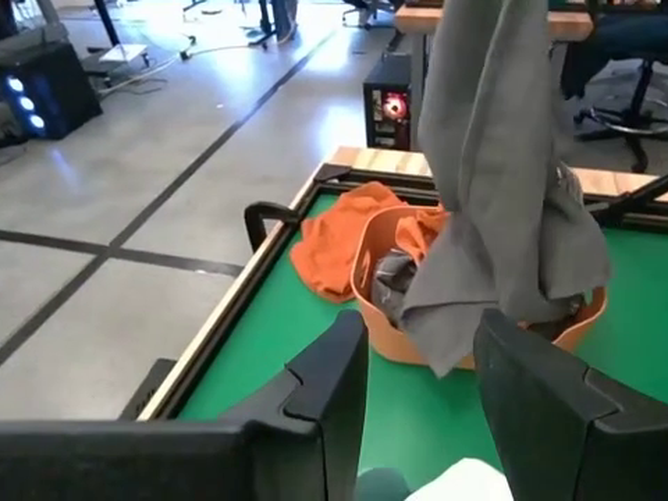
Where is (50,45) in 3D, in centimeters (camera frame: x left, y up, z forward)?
(199.9, 145.8, 339.5)

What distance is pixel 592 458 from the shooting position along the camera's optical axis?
5.3 cm

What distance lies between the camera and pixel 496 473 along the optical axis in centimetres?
33.9

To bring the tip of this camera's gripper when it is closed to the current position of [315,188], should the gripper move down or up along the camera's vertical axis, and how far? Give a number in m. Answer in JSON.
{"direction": "up", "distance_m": 0.144}

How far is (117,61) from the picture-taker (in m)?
4.398

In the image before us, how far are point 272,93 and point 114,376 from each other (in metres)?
2.702

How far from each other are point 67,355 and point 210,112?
2.294 meters

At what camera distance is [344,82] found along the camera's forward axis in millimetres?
3783

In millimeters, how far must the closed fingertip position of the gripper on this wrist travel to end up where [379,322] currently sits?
413

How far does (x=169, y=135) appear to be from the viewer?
3.264 metres

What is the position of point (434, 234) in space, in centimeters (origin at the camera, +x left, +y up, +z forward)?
(-13.2, 2.1, 57.6)

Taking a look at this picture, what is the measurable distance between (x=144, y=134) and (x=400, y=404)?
3295 mm

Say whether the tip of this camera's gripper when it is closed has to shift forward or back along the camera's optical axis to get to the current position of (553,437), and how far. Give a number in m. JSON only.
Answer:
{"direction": "back", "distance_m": 0.045}

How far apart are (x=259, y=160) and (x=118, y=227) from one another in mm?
885

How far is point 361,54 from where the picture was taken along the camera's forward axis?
431.5 cm

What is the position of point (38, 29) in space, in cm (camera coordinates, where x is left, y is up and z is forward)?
(215.4, 161.7, 351.5)

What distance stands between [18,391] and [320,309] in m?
1.522

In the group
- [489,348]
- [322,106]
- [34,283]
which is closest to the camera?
[489,348]

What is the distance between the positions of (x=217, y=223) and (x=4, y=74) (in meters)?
2.080

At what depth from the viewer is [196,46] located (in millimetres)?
4871

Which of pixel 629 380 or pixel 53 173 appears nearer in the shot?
pixel 629 380

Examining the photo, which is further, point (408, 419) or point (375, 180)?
point (375, 180)

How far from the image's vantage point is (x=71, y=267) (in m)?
2.196

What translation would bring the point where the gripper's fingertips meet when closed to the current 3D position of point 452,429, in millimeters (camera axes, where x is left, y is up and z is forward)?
(-112, -179, 380)

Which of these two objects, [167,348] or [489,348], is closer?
[489,348]

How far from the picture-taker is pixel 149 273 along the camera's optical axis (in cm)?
210.2

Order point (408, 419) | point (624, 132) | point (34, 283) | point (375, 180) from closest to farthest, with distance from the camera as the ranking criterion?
point (408, 419) → point (375, 180) → point (34, 283) → point (624, 132)
